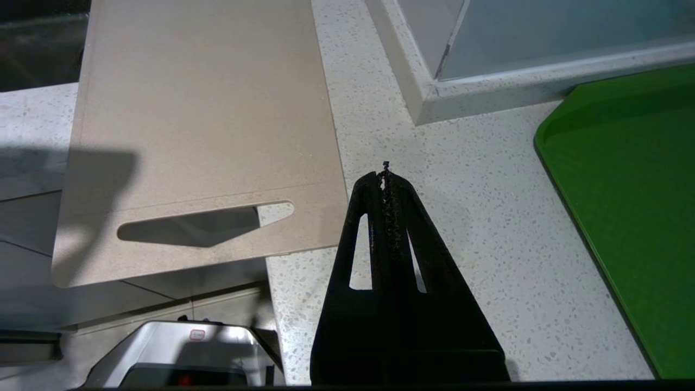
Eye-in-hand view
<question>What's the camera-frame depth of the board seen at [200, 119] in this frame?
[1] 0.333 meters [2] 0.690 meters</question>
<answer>1</answer>
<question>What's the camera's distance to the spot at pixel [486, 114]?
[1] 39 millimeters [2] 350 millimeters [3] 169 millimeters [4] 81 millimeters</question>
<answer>2</answer>
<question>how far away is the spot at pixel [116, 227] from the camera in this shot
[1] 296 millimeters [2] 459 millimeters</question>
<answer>1</answer>
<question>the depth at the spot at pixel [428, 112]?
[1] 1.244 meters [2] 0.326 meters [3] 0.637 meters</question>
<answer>2</answer>
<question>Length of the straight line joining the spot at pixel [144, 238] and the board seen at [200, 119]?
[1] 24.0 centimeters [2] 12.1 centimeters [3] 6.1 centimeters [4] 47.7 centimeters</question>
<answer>2</answer>
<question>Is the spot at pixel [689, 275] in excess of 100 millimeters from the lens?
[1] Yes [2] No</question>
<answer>1</answer>
